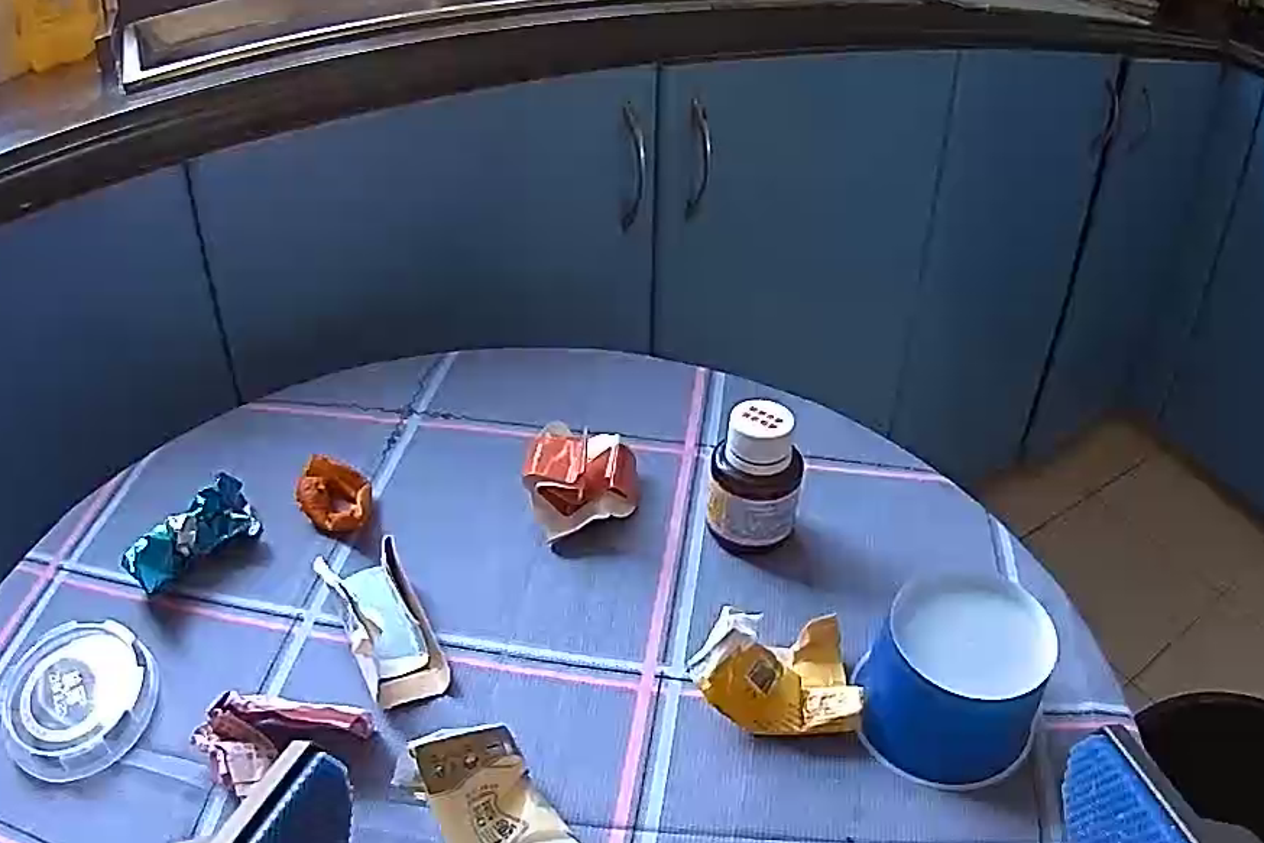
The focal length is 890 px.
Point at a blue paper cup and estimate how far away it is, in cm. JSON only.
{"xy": [959, 700], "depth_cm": 31.2}
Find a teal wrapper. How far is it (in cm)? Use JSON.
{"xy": [190, 534], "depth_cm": 38.6}
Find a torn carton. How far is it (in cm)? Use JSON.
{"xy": [388, 621], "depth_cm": 38.4}
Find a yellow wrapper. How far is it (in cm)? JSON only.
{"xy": [780, 680], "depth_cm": 35.7}
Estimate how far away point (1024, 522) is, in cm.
138.1
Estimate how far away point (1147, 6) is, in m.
1.28
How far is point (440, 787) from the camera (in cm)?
27.5
